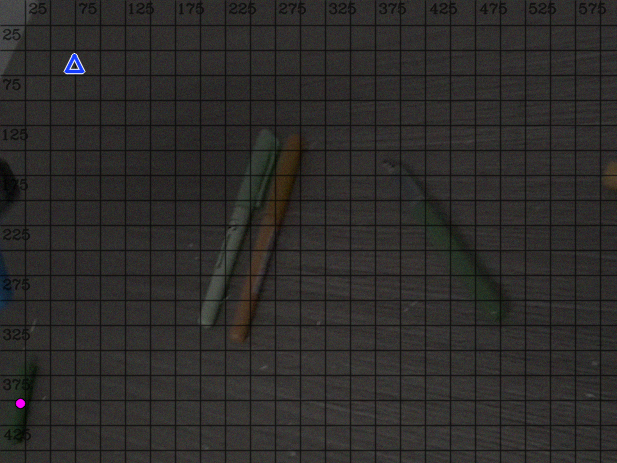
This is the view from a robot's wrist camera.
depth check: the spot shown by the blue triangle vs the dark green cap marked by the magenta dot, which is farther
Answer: spot shown by the blue triangle
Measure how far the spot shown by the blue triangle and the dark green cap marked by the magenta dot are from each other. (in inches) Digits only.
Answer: 13.6
